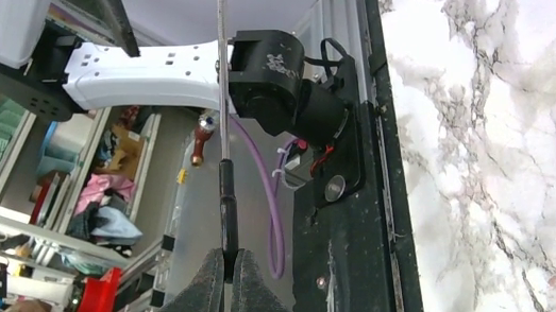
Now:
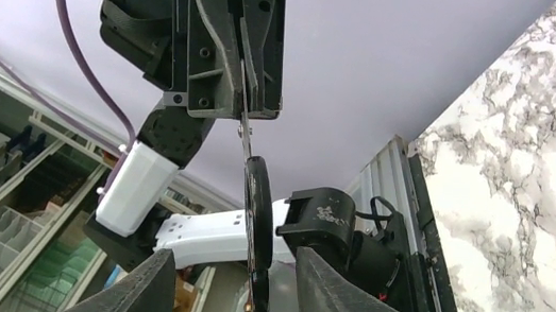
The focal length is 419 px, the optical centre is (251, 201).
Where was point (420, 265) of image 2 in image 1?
[369, 115]
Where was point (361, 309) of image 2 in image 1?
on the gripper
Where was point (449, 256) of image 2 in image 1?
[399, 105]
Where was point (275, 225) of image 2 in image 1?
[216, 76]
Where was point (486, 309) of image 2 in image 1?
[430, 161]
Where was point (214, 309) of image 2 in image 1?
[163, 157]
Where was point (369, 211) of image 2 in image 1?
[319, 56]
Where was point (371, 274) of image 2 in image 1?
[319, 126]
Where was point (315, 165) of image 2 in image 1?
out of view
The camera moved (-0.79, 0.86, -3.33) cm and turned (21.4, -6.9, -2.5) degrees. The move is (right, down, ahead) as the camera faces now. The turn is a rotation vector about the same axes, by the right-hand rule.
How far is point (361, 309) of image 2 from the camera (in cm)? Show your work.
In image 1: it moves with the camera, so can't triangulate
Estimated depth ≈ 8.8 cm
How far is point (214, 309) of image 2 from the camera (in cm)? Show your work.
In image 1: (163, 157)
Lens distortion: small
Corrected for the turn = (163, 157) rotated by (-21.4, 6.9, 2.5) degrees = (212, 313)
Disparity in y = 313 - 309 = 4 px, too small to triangulate
Estimated depth ≈ 234.9 cm
